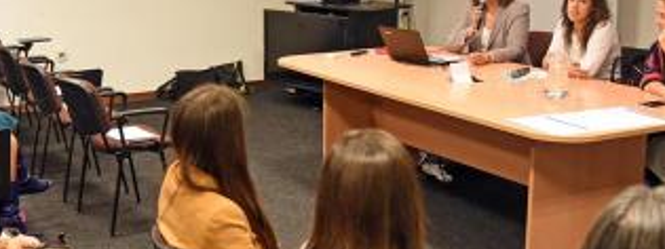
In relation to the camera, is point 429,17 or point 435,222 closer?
point 435,222

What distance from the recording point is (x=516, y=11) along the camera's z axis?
5410mm

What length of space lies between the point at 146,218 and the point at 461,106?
1.62 meters

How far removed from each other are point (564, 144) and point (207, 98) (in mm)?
1990

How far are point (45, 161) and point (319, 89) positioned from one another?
2.29 metres

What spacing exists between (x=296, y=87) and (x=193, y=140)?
5226 millimetres

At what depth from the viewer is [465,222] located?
15.5 feet

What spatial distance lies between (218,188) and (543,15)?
15.6ft

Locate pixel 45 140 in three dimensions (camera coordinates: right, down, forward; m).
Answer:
(-1.73, 0.09, 6.02)

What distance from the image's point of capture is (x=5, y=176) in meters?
4.14

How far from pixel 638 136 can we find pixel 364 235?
7.88 feet

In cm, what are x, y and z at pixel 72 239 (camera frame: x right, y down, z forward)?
(-117, 52, 449)

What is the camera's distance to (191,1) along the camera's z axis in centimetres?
776

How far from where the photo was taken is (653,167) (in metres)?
4.29

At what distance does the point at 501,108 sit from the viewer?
13.3 ft

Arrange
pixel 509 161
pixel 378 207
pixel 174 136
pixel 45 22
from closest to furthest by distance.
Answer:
1. pixel 378 207
2. pixel 174 136
3. pixel 509 161
4. pixel 45 22

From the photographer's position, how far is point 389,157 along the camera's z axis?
1.85 m

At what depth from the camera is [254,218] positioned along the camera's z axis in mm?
2419

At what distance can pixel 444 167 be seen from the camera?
543 centimetres

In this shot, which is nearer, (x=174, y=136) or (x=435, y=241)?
(x=174, y=136)

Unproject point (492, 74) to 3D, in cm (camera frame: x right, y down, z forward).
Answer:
(75, -23, 489)

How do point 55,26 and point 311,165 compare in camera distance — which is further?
point 55,26

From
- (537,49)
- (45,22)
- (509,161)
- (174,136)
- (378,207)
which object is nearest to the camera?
(378,207)
